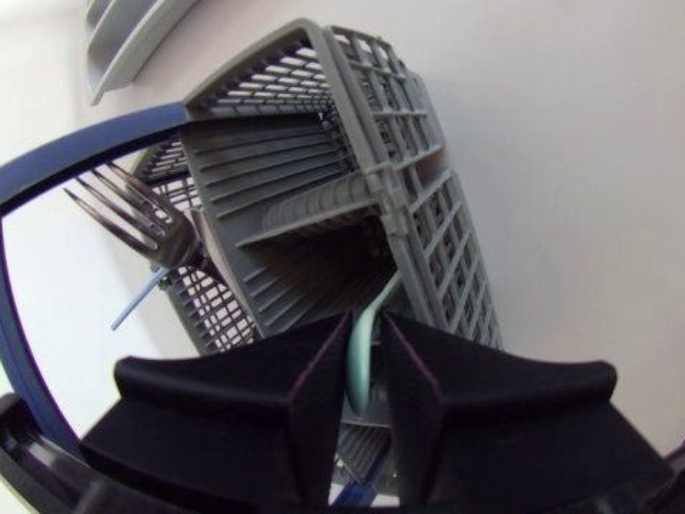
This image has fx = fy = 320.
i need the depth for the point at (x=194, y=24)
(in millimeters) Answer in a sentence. By my estimate, the point at (x=194, y=24) is 227 mm from the camera.
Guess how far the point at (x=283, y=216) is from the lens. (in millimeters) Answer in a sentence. Along the camera's viewing axis, the point at (x=283, y=216) is 132 mm out.
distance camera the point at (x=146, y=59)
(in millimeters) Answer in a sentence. From the lens, the point at (x=146, y=59) is about 269 mm away.
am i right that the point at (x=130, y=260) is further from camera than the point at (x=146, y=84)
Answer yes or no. yes
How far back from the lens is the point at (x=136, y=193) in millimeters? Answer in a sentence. The depth of the point at (x=136, y=193) is 104 mm.
